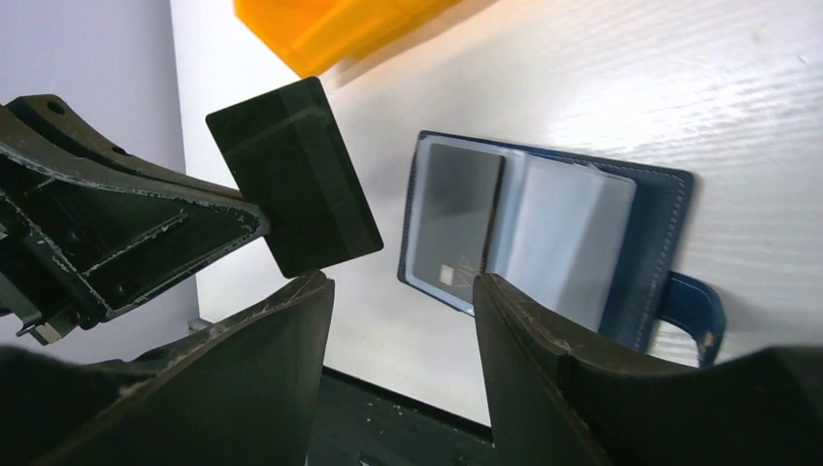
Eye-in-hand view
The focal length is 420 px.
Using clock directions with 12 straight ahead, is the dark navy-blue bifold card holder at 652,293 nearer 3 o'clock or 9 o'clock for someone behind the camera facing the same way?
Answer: 3 o'clock
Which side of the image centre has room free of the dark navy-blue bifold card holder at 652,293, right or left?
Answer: left
